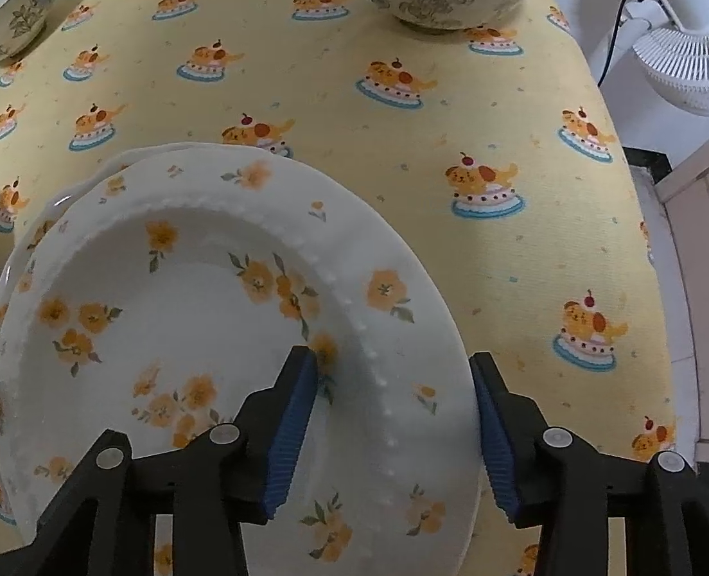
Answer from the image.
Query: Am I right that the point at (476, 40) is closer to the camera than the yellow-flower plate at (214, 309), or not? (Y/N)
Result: N.
